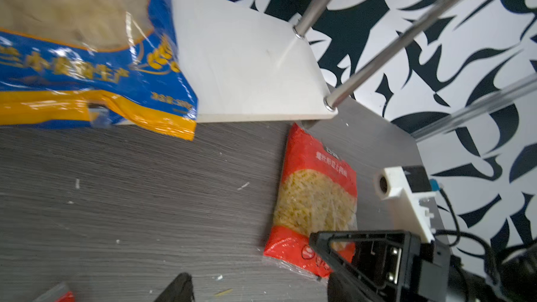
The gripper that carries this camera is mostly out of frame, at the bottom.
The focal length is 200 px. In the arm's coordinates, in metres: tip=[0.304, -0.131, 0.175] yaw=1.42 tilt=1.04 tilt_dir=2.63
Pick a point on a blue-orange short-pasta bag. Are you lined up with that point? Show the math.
Blue-orange short-pasta bag: at (69, 63)
Where the gripper would land if lowered vertically: (182, 282)
Error right in the picture ≈ -0.122 m
Error up in the picture ≈ 0.130 m
Picture right, in the arm's axes = (cos(yaw), sin(yaw)) = (cos(1.42), sin(1.42)) = (0.150, 0.989)
Picture up, in the arm's axes = (-sin(yaw), cos(yaw)) = (-0.989, 0.150)
Move = error right · picture right + error up · picture up = -0.122 · (0.150, 0.989) + 0.130 · (-0.989, 0.150) = (-0.147, -0.101) m
Target = tip + move = (0.304, -0.131) + (-0.147, -0.101) = (0.157, -0.232) m
Length of the move = √((-0.147)² + (-0.101)²) = 0.178 m
Lined up (within 0.02 m)? 0.178 ≥ 0.02, so no
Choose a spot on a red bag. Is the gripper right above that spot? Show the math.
Red bag: at (315, 206)
Where the gripper would land if lowered vertically: (182, 282)
Error right in the picture ≈ 0.173 m
Error up in the picture ≈ 0.096 m
Picture right, in the arm's axes = (cos(yaw), sin(yaw)) = (cos(1.42), sin(1.42)) = (0.150, 0.989)
Picture up, in the arm's axes = (-sin(yaw), cos(yaw)) = (-0.989, 0.150)
Move = error right · picture right + error up · picture up = 0.173 · (0.150, 0.989) + 0.096 · (-0.989, 0.150) = (-0.069, 0.185) m
Target = tip + move = (0.304, -0.131) + (-0.069, 0.185) = (0.235, 0.054) m
Length of the move = √((-0.069)² + 0.185²) = 0.197 m
Lined up (within 0.02 m)? 0.197 ≥ 0.02, so no
